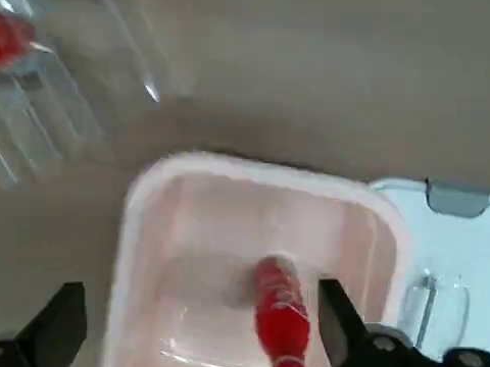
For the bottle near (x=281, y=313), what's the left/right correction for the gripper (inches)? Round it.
Estimate: 2 in right.
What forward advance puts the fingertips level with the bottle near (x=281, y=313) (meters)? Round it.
Approx. 0.19 m.
